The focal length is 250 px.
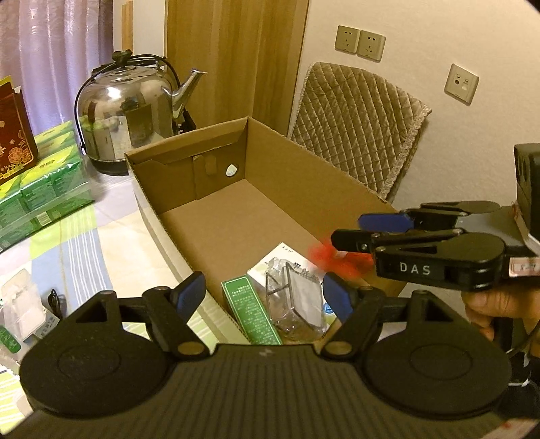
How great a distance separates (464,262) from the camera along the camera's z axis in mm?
101

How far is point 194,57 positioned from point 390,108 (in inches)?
21.62

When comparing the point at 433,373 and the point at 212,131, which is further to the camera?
the point at 212,131

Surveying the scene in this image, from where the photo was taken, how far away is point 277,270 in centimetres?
26.7

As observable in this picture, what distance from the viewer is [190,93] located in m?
0.464

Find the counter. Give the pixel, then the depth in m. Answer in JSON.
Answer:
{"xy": [84, 243], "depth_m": 0.332}

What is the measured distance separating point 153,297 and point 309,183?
29.9 centimetres

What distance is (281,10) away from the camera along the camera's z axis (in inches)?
24.06

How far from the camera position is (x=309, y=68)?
73.5 cm

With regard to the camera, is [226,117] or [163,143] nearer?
[163,143]

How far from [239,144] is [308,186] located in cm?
14.8

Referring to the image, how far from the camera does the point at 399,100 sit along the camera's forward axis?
564 millimetres

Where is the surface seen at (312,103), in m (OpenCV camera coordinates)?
(0.158, -0.377, 0.779)

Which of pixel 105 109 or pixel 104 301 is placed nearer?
pixel 104 301

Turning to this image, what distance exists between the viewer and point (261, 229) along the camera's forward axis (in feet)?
1.316

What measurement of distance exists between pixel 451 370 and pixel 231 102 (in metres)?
0.816

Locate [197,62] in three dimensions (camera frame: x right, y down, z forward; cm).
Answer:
(-18.3, -41.2, 57.2)

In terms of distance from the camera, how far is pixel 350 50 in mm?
649
